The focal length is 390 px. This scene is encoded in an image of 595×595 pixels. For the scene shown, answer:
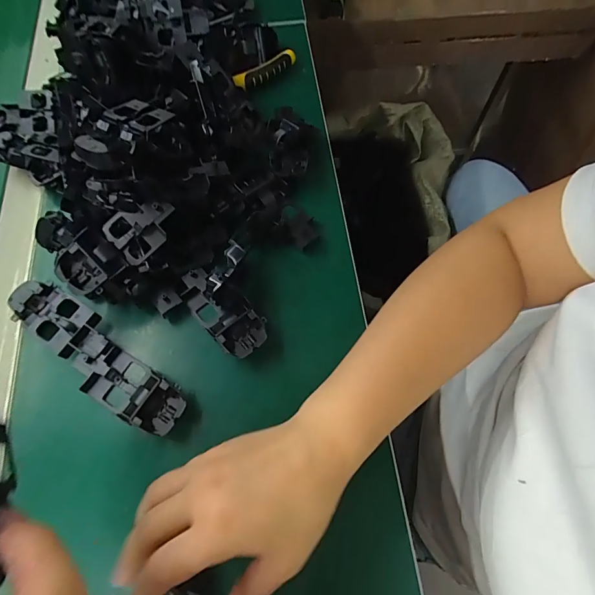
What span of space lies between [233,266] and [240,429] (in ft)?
0.43

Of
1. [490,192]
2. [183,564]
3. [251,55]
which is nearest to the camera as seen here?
[183,564]

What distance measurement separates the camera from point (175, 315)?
1.129ft

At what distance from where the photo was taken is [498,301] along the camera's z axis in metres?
0.28

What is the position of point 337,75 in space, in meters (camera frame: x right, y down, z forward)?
(0.084, -0.465, 0.808)

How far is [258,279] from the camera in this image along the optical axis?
1.175ft

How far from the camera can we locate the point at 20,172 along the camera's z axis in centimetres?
38.5

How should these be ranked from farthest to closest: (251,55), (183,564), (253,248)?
(251,55) > (253,248) > (183,564)

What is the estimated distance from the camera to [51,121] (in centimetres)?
38.9

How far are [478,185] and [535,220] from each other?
0.47m

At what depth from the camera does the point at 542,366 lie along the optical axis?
0.26 meters

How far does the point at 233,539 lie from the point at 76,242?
237 millimetres

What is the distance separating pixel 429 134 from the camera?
710mm

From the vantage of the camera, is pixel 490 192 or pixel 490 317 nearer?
pixel 490 317

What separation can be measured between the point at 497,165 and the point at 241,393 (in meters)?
0.63

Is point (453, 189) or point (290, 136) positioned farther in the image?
point (453, 189)

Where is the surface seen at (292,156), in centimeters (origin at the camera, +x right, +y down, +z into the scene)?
(-0.5, -14.0, 38.4)

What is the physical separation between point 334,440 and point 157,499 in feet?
0.37

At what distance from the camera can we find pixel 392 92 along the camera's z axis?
1.14m

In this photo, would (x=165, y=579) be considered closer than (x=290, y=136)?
Yes

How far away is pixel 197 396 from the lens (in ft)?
1.04

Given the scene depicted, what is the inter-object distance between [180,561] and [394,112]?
0.71 metres

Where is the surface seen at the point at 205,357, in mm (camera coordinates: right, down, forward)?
(-79, 52, 330)
